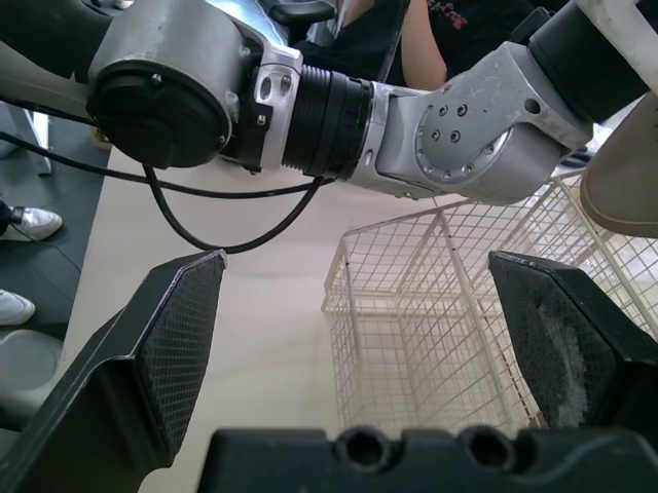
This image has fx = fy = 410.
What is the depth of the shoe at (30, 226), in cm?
117.7
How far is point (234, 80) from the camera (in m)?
0.19
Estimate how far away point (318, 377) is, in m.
0.34
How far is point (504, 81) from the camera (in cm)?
16.2
